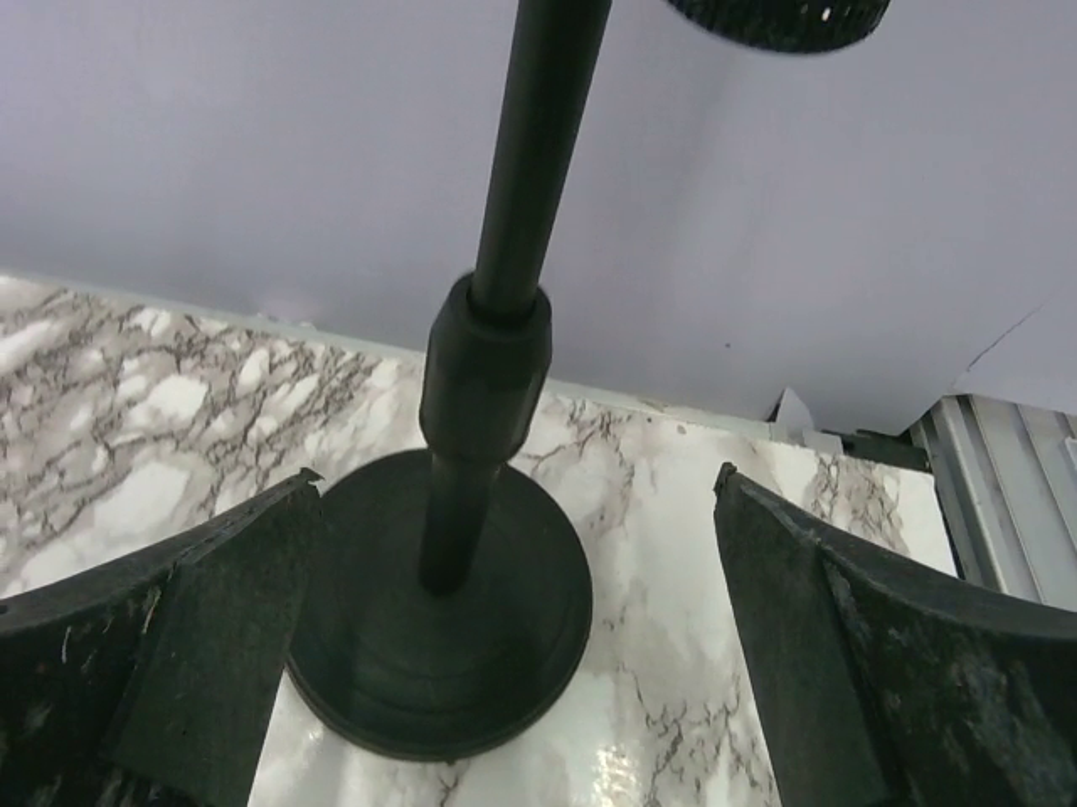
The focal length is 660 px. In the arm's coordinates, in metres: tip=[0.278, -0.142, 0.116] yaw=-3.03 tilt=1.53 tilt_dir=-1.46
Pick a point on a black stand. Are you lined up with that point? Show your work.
Black stand: at (443, 631)
Going straight down, the gripper lands at: (482, 631)
Offset right in the picture ≈ -0.013 m
Offset up in the picture ≈ -0.001 m
Picture right, in the arm's axes = (cos(yaw), sin(yaw)) = (cos(-3.03), sin(-3.03)) = (-0.994, -0.111)
Picture up, in the arm's axes = (-sin(yaw), cos(yaw)) = (0.111, -0.994)
Move = offset right * picture right + offset up * picture up = -0.013 * (-0.994, -0.111) + (-0.001) * (0.111, -0.994) = (0.013, 0.002) m
Goal = tip + move = (0.278, -0.142) + (0.013, 0.002) = (0.291, -0.140) m
Length of the move = sqrt(0.013^2 + 0.002^2) = 0.013 m
Lined up (within 0.02 m)? 0.013 < 0.02, so yes
